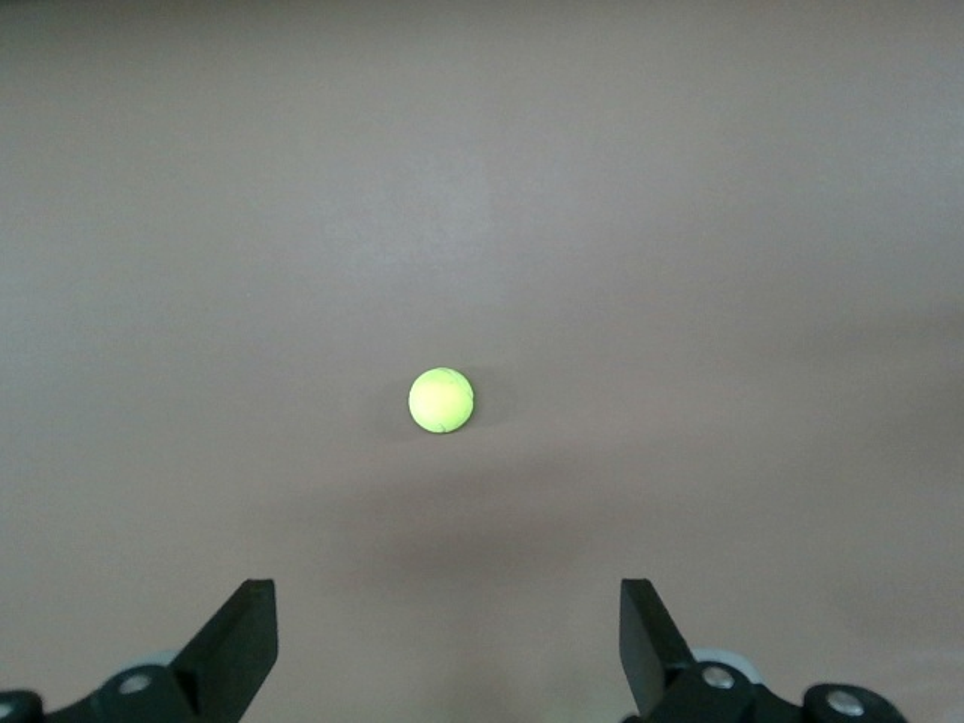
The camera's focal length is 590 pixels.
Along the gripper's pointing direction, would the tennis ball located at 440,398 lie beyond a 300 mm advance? Yep.
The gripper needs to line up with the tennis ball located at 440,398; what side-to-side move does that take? Left: 37 mm.
